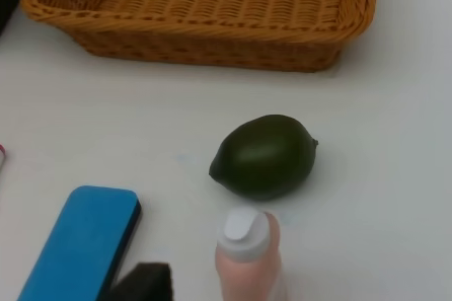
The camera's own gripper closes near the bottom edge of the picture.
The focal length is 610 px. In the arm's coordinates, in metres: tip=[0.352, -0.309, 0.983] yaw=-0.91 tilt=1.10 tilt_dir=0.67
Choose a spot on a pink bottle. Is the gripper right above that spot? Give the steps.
Pink bottle: pixel (251, 279)
Where the gripper would land: below the image
Error right in the image ≈ -0.037 m
Error up in the image ≈ 0.092 m
Image right, in the arm's axes = (cos(yaw), sin(yaw)) = (cos(-0.91), sin(-0.91)) = (0.614, -0.790)
Image up, in the arm's axes = (-sin(yaw), cos(yaw)) = (0.790, 0.614)
Move = error right × image right + error up × image up = -0.037 × (0.614, -0.790) + 0.092 × (0.790, 0.614) = (0.050, 0.086) m
Goal = tip + move = (0.352, -0.309) + (0.050, 0.086) = (0.402, -0.223) m
Distance to move = √(0.050² + 0.086²) = 0.099 m
Lined up (within 0.02 m)? 0.099 ≥ 0.02, so no
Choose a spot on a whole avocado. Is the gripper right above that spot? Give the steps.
Whole avocado: pixel (265, 155)
Where the gripper would land: below the image
Error right in the image ≈ -0.040 m
Error up in the image ≈ 0.208 m
Image right, in the arm's axes = (cos(yaw), sin(yaw)) = (cos(-0.91), sin(-0.91)) = (0.614, -0.790)
Image up, in the arm's axes = (-sin(yaw), cos(yaw)) = (0.790, 0.614)
Move = error right × image right + error up × image up = -0.040 × (0.614, -0.790) + 0.208 × (0.790, 0.614) = (0.140, 0.159) m
Goal = tip + move = (0.352, -0.309) + (0.140, 0.159) = (0.492, -0.150) m
Distance to move = √(0.140² + 0.159²) = 0.212 m
Lined up (within 0.02 m)? 0.212 ≥ 0.02, so no
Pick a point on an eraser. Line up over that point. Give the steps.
Eraser: pixel (76, 257)
Where the gripper would land: below the image
Error right in the image ≈ -0.160 m
Error up in the image ≈ 0.146 m
Image right, in the arm's axes = (cos(yaw), sin(yaw)) = (cos(-0.91), sin(-0.91)) = (0.614, -0.790)
Image up, in the arm's axes = (-sin(yaw), cos(yaw)) = (0.790, 0.614)
Move = error right × image right + error up × image up = -0.160 × (0.614, -0.790) + 0.146 × (0.790, 0.614) = (0.017, 0.216) m
Goal = tip + move = (0.352, -0.309) + (0.017, 0.216) = (0.369, -0.093) m
Distance to move = √(0.017² + 0.216²) = 0.217 m
Lined up before moving (within 0.02 m)? 0.217 ≥ 0.02, so no
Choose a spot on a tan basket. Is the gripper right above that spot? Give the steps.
Tan basket: pixel (194, 42)
Where the gripper would land: below the image
Error right in the image ≈ -0.102 m
Error up in the image ≈ 0.327 m
Image right, in the arm's axes = (cos(yaw), sin(yaw)) = (cos(-0.91), sin(-0.91)) = (0.614, -0.790)
Image up, in the arm's axes = (-sin(yaw), cos(yaw)) = (0.790, 0.614)
Move = error right × image right + error up × image up = -0.102 × (0.614, -0.790) + 0.327 × (0.790, 0.614) = (0.196, 0.281) m
Goal = tip + move = (0.352, -0.309) + (0.196, 0.281) = (0.548, -0.028) m
Distance to move = √(0.196² + 0.281²) = 0.343 m
Lined up (within 0.02 m)? 0.343 ≥ 0.02, so no
